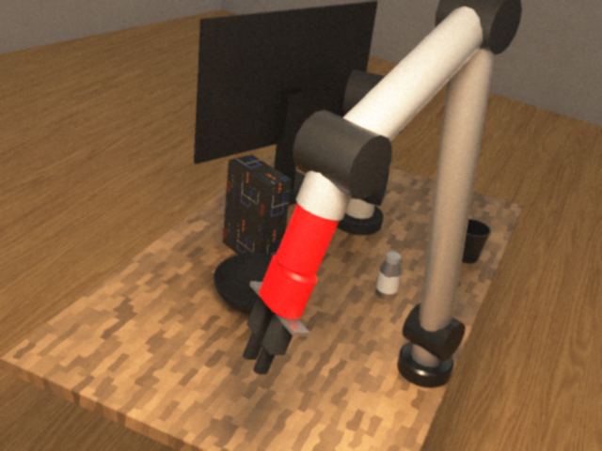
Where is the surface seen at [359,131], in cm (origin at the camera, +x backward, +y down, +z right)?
(-81.0, -10.4, 6.4)

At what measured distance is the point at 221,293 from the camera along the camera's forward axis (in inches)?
56.33

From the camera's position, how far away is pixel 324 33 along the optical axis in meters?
1.81

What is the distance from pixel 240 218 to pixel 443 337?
0.54 m

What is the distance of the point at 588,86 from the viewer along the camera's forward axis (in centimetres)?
469.8

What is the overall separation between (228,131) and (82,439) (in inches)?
37.83

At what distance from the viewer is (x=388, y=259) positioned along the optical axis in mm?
1536

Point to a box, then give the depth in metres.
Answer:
(255, 206), 1.556 metres

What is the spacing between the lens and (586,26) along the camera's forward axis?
4578mm

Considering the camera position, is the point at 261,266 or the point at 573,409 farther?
the point at 573,409

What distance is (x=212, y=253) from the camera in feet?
5.41

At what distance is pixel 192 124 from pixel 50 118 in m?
0.73

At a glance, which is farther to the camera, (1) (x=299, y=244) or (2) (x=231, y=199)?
(2) (x=231, y=199)

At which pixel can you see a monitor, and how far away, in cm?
(276, 77), 176.5 cm

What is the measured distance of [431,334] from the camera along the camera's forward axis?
1296 millimetres

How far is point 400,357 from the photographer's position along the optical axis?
4.458 ft

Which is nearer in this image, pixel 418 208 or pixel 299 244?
pixel 299 244

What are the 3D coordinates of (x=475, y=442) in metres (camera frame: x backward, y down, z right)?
(-2.189, 0.642, 0.517)

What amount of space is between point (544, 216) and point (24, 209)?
2.35 m
